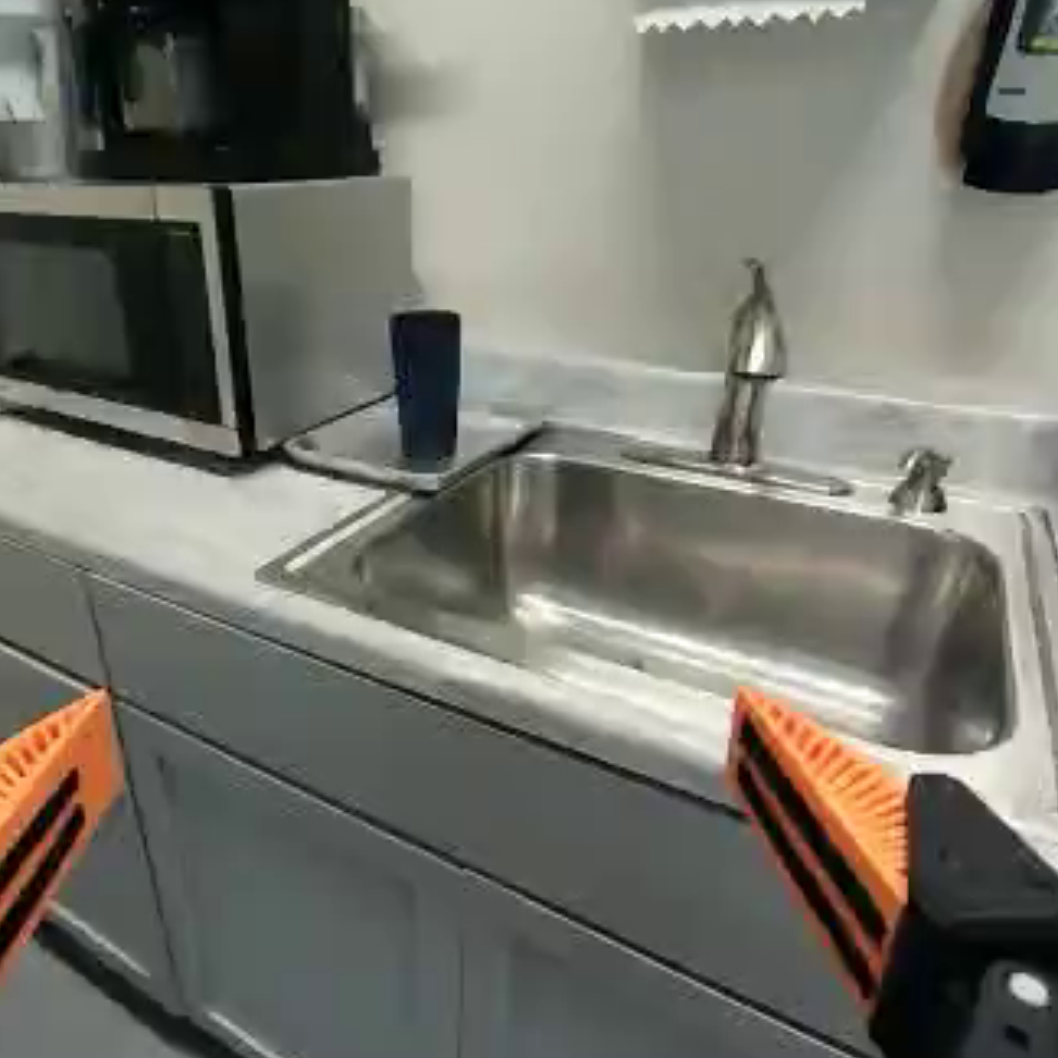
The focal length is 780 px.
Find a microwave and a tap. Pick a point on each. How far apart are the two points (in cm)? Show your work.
Microwave: pixel (207, 321), depth ~ 85.1 cm
Tap: pixel (759, 331), depth ~ 85.5 cm
Difference across the image ~ 60.8 cm
Depth difference = 85.5 - 85.1 = 0.4 cm
Total distance = sqrt(difference across the image**2 + depth difference**2) = sqrt(60.8**2 + 0.4**2) = 60.8 cm
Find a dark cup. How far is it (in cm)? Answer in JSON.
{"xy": [426, 337], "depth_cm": 91.3}
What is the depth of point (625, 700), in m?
0.559
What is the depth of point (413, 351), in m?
0.926
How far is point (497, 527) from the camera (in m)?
1.005
